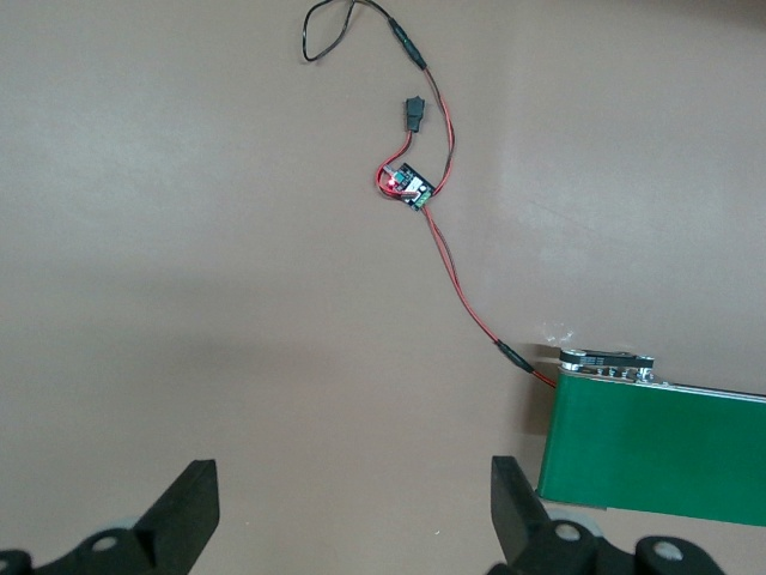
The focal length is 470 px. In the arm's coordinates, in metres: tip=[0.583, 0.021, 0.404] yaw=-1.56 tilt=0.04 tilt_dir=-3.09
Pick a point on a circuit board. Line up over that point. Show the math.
Circuit board: at (409, 185)
Spot straight below the gripper: (378, 299)
Offset right in the picture: about 0.040 m
Offset up in the picture: about 0.137 m
Picture right, in the arm's axes = (cos(yaw), sin(yaw)) = (cos(-1.56), sin(-1.56)) = (0.011, -1.000)
Picture up, in the arm's axes = (-sin(yaw), cos(yaw)) = (1.000, 0.011)
Move = offset right * picture right + offset up * picture up = 0.040 * (0.011, -1.000) + 0.137 * (1.000, 0.011) = (0.137, -0.038) m
Target = tip + move = (0.583, 0.021) + (0.137, -0.038) = (0.720, -0.017) m
Length of the move = sqrt(0.137^2 + (-0.038)^2) = 0.142 m
Lined up already (within 0.02 m)? 0.142 >= 0.02, so no
